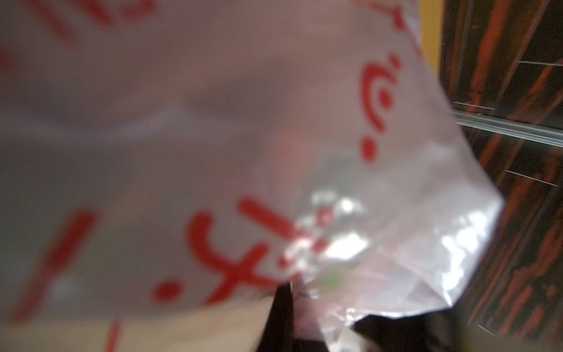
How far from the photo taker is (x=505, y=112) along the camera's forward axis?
0.628 m

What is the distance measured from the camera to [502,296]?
588mm

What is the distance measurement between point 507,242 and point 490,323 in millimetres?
235

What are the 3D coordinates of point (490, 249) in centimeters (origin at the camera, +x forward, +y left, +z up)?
(62.2, -63.1, -20.8)

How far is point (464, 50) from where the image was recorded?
1.662 feet

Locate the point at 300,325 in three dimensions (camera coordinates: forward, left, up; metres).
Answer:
(0.062, -0.003, -0.043)

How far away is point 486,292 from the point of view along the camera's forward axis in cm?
60.6

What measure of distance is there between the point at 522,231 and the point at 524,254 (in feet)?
0.203

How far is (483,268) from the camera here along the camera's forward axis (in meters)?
0.621

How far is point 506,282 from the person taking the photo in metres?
0.589

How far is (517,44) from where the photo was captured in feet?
1.418

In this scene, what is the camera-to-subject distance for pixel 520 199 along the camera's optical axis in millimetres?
613

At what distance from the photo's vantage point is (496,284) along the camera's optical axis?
59.9cm

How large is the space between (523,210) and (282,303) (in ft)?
2.960

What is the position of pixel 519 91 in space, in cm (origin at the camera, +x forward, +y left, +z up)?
(53.3, -62.0, 22.3)
